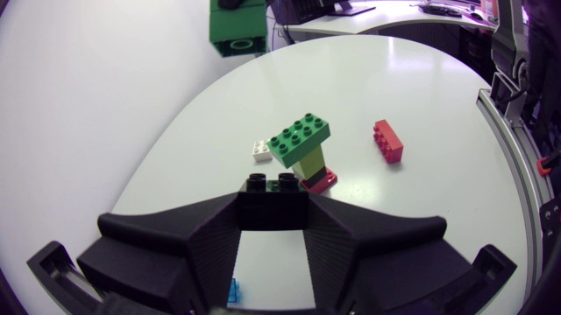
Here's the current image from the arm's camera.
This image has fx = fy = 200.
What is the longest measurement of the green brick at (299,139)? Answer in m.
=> around 0.064 metres
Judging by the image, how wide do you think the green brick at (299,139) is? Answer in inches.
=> around 1.4 inches
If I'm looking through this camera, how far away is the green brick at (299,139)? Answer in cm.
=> around 19.7 centimetres
